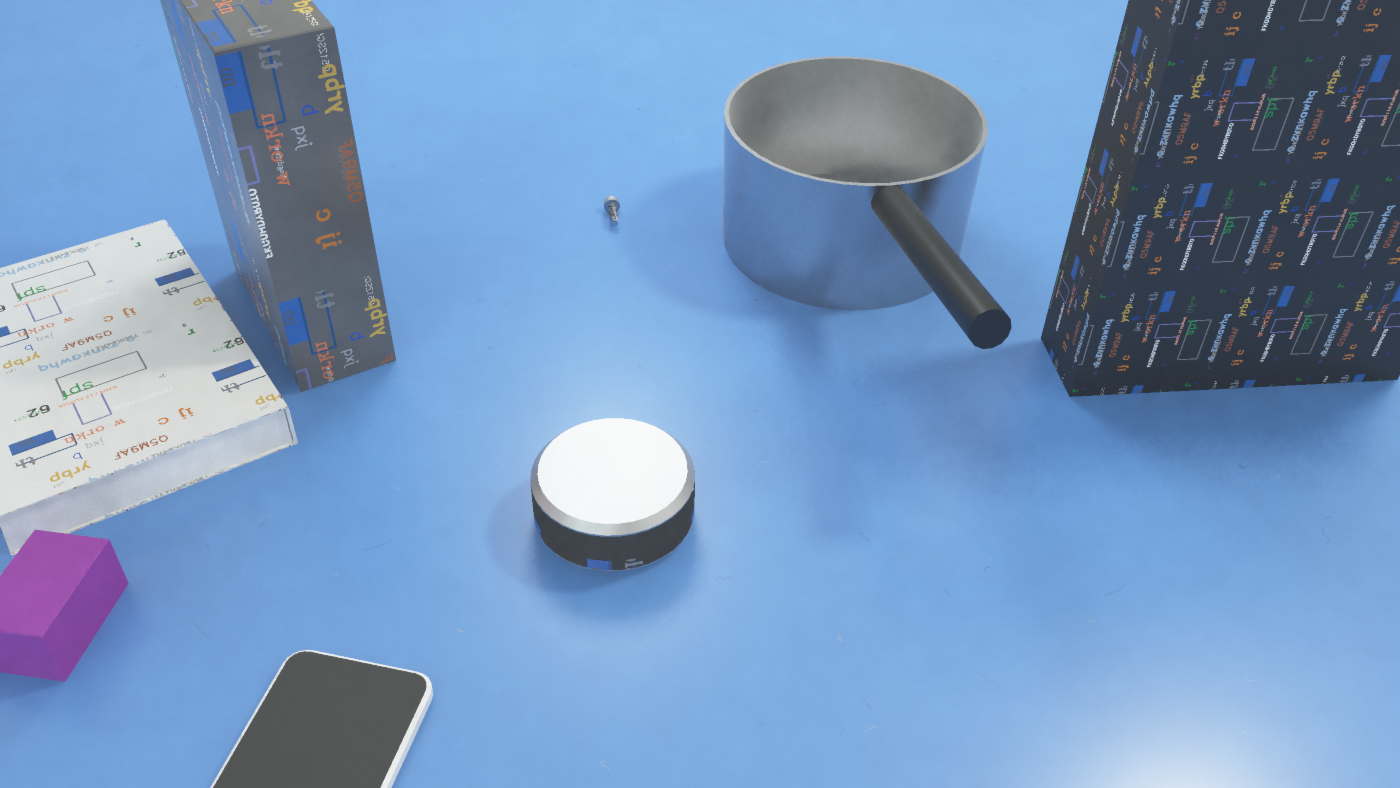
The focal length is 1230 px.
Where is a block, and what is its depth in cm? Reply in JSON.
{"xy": [55, 602], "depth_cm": 56.3}
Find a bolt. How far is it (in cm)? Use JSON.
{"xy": [612, 209], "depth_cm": 86.5}
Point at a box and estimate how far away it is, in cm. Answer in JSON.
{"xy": [286, 177], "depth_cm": 64.0}
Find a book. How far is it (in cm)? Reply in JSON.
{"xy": [121, 383], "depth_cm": 68.6}
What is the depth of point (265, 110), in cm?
61.3
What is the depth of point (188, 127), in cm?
95.5
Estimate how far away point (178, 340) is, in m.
0.716
